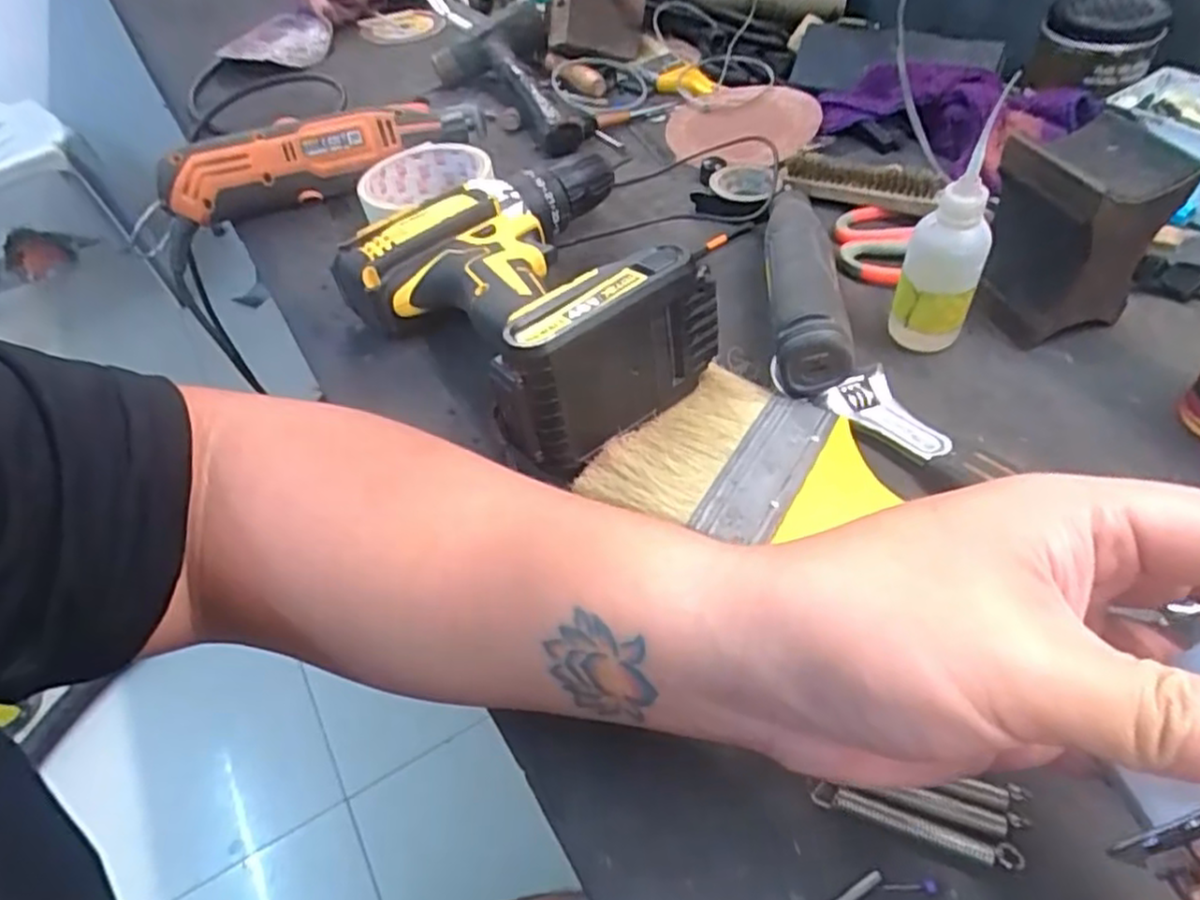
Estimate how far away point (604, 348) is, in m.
0.314
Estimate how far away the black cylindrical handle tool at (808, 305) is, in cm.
39.8
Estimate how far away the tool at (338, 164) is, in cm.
53.4
